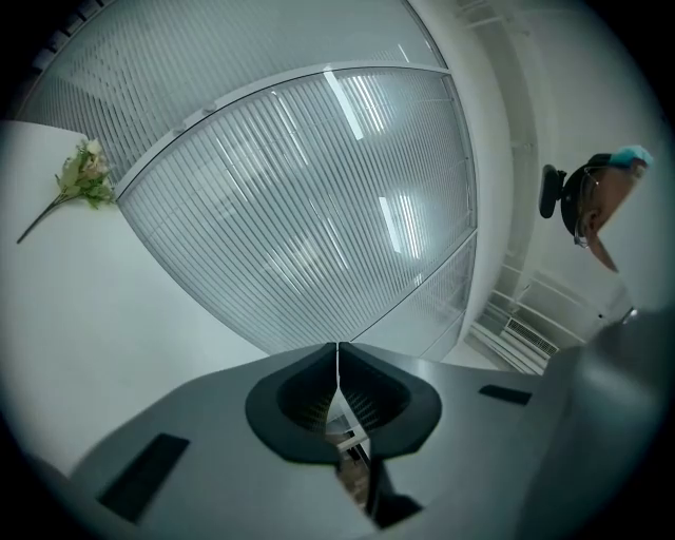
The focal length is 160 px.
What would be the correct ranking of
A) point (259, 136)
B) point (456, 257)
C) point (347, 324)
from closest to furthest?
point (259, 136), point (347, 324), point (456, 257)

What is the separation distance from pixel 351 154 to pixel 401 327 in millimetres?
1030

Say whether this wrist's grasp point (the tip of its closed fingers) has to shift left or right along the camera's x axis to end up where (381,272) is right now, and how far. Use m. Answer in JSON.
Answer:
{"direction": "right", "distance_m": 0.200}

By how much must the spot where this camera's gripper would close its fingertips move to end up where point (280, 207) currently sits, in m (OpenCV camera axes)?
(-0.184, -0.242, 0.346)

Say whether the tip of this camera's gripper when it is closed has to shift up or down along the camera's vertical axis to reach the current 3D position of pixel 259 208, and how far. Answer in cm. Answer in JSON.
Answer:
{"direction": "up", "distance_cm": 23.4}

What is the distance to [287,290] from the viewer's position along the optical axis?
571 mm

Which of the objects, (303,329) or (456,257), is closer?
(303,329)

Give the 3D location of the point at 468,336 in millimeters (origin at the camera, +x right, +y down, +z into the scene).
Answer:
(2412, 1261, 2303)

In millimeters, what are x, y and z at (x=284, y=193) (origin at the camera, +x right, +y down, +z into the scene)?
(-162, -229, 445)

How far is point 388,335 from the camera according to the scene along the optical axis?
0.978m

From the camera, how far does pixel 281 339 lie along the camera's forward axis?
64.7cm

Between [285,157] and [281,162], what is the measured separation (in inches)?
0.82

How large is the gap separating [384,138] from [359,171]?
0.179m

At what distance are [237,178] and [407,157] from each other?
0.646 m

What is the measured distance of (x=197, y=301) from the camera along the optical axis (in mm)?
434

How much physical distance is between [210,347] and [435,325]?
1.627 metres

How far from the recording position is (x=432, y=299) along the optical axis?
1.057m

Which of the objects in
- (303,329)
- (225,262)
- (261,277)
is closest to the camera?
(225,262)

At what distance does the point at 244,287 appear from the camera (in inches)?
19.61

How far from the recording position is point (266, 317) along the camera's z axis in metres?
0.576

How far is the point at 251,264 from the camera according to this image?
0.482 meters

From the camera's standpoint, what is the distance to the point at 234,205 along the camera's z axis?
39.8cm

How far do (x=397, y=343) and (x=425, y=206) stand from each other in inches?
37.33

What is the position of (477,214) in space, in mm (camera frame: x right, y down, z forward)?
(1027, -397, 916)

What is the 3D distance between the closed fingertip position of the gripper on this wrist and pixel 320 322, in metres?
0.626

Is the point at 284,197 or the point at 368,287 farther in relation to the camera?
the point at 368,287

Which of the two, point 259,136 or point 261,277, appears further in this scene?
point 261,277
